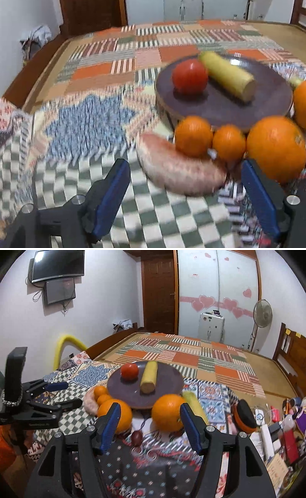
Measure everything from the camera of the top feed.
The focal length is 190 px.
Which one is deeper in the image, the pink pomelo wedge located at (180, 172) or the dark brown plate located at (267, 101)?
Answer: dark brown plate
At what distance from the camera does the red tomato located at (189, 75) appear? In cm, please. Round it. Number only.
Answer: 23
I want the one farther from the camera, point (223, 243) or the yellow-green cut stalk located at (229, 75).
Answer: yellow-green cut stalk located at (229, 75)
